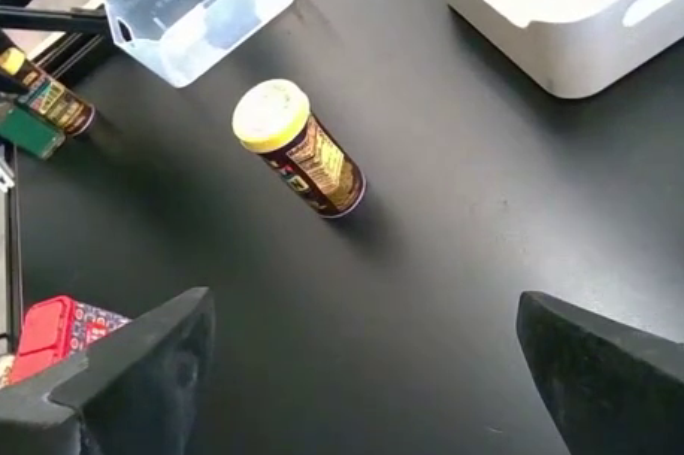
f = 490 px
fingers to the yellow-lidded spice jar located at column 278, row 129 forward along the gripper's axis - 0.200 m
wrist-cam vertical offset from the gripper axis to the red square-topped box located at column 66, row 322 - down: 0.133 m
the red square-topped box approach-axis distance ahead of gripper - 0.210 m
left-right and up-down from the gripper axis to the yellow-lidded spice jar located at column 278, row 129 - left: 0.039 m / up: 0.009 m
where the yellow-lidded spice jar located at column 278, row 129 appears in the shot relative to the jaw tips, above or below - above
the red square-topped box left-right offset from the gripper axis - left: 0.200 m
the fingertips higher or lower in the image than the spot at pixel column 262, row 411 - higher
